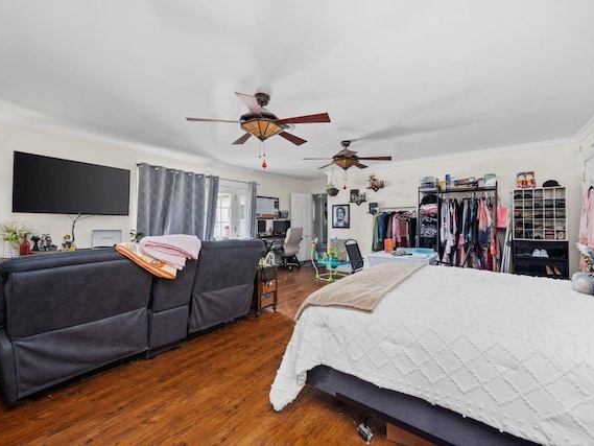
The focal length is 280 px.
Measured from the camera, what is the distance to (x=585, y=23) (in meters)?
1.63

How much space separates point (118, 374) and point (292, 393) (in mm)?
1390

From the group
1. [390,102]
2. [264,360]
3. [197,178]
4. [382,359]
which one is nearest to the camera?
[382,359]

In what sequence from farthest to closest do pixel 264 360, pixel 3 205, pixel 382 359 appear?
1. pixel 3 205
2. pixel 264 360
3. pixel 382 359

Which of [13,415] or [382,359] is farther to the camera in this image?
[13,415]

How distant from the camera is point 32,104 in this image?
2962mm

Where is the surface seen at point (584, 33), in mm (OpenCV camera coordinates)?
(1832, -1205, 1715)

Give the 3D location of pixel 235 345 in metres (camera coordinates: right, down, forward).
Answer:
(-0.56, 1.12, 2.56)

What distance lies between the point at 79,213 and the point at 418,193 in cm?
539

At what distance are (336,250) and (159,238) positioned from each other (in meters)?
4.38

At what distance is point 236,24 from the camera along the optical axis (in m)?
1.72

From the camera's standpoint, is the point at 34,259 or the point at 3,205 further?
the point at 3,205

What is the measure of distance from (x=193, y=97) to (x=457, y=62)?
2.31m

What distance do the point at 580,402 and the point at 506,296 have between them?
74 cm

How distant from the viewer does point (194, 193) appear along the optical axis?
527 centimetres

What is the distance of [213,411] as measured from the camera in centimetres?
169

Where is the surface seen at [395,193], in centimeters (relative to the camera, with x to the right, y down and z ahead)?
(196, -58, 545)

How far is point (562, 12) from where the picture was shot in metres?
1.54

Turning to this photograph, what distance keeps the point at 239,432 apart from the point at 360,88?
106 inches

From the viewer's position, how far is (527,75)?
2.22 meters

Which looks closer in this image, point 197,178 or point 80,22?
point 80,22

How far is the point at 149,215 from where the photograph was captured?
15.4ft

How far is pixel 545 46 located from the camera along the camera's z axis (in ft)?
6.06
